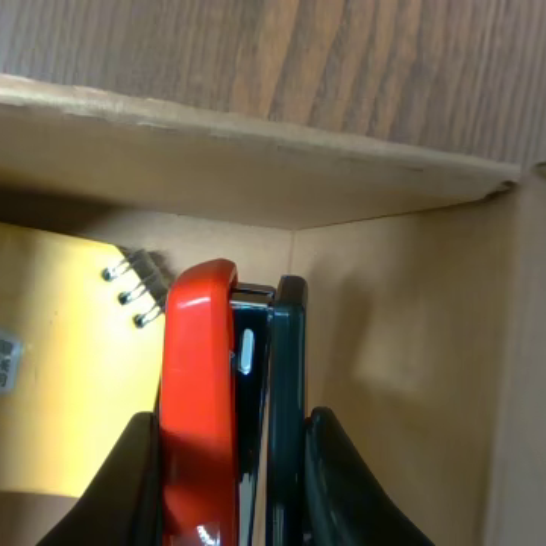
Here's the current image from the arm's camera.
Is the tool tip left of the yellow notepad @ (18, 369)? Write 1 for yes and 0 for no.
0
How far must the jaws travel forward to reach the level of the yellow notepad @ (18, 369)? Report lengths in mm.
That'd be 50 millimetres.
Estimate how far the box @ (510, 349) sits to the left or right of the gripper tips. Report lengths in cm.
About 5.1 centimetres to the right.
